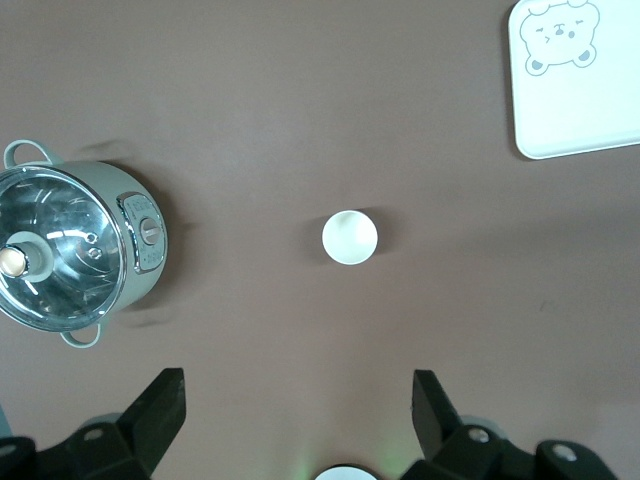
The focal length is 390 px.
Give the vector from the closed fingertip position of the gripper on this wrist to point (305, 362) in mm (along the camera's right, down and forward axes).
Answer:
(-21, 145, 517)

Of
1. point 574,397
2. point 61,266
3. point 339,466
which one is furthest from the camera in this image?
point 339,466

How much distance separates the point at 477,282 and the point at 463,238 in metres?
0.076

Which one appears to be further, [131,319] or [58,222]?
[131,319]

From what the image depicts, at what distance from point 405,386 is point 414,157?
38.7 cm

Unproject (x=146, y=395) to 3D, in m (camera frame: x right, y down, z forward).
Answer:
(-0.059, 0.051, 0.129)

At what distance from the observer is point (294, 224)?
0.632m

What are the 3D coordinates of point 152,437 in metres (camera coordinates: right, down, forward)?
(-0.055, 0.062, 0.124)

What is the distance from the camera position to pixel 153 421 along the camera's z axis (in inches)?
4.90

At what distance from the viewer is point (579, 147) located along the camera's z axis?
55.8 cm

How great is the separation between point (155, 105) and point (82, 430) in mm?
612

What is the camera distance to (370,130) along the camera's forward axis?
0.589 metres

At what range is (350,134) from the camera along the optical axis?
593mm

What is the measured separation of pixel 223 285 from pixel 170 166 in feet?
0.710

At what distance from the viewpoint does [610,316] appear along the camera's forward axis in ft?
1.994

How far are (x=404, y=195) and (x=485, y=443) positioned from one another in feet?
1.721

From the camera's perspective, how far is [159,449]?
12.9 cm

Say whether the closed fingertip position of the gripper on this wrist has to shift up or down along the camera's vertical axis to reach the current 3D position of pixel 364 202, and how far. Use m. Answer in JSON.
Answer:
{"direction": "up", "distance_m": 0.128}

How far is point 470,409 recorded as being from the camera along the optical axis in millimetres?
666

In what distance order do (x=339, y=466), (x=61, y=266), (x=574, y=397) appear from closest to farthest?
(x=61, y=266)
(x=574, y=397)
(x=339, y=466)

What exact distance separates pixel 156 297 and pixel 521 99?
2.197ft

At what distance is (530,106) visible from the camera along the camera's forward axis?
55.5 centimetres

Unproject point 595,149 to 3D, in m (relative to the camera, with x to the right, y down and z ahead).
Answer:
(0.394, -0.137, 0.556)

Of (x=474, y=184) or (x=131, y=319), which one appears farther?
(x=131, y=319)

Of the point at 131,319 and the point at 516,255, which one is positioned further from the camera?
the point at 131,319

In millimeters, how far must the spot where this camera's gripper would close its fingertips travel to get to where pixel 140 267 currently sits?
477

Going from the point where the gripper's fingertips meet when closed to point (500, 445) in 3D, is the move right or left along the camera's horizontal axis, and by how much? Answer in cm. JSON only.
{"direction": "right", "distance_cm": 5.7}
